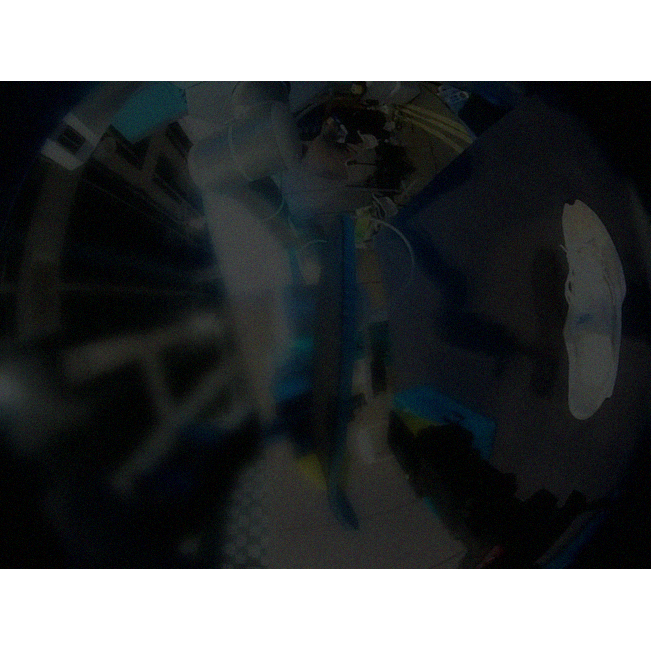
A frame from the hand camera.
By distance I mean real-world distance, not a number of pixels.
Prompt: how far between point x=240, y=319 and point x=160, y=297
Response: 342 centimeters

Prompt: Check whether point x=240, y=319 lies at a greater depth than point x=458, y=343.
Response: yes

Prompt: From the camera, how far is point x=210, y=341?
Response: 586 centimeters

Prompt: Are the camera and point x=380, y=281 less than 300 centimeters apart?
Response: yes

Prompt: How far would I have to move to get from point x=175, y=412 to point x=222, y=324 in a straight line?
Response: 330 centimeters

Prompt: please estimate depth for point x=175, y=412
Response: 381 centimeters

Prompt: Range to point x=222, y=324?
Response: 637 centimeters

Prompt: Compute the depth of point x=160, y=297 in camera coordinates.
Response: 396 centimeters

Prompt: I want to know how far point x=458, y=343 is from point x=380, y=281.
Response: 199 centimeters

